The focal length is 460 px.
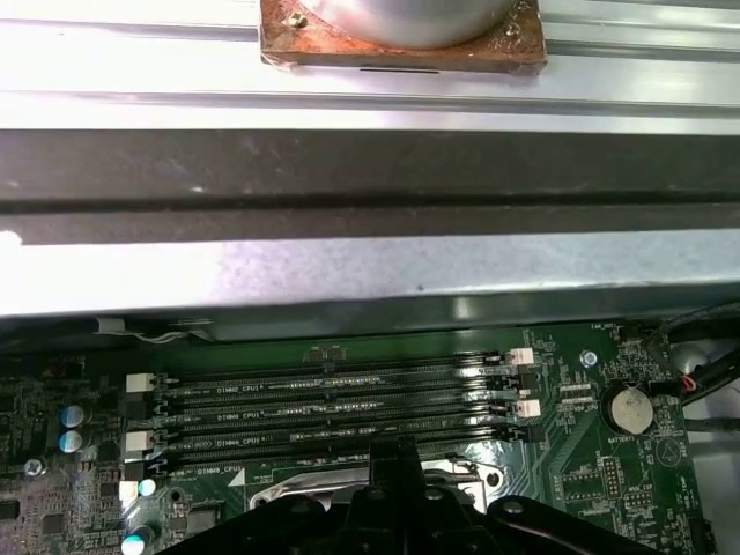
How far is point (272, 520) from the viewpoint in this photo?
3.84 inches

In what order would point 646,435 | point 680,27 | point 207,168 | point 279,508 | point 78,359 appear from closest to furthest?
1. point 207,168
2. point 279,508
3. point 78,359
4. point 646,435
5. point 680,27

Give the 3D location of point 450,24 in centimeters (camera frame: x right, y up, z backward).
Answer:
(4.2, 13.2, -23.3)

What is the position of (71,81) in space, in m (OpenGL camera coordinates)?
(-0.144, 0.097, -0.220)

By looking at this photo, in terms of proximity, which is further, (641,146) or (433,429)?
(433,429)

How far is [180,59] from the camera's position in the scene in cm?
23.1

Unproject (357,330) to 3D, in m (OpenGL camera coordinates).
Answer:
(-0.004, -0.019, -0.184)

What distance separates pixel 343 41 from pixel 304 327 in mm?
157

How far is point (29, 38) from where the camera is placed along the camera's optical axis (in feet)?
0.72

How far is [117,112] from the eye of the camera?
0.22 metres

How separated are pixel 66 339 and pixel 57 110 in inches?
5.29

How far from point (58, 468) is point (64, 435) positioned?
16mm

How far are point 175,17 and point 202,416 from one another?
0.659 feet

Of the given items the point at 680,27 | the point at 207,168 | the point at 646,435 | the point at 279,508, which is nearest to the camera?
the point at 207,168

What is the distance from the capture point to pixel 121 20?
0.756 feet

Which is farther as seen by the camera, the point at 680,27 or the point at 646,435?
the point at 680,27

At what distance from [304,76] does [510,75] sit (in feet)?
0.38

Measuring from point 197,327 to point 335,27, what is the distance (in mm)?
170

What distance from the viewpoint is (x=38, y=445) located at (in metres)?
0.17

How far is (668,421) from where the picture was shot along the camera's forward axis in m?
0.21

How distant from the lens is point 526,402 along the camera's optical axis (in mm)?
182

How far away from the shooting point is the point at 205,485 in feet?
0.58

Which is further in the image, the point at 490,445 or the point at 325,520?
the point at 490,445
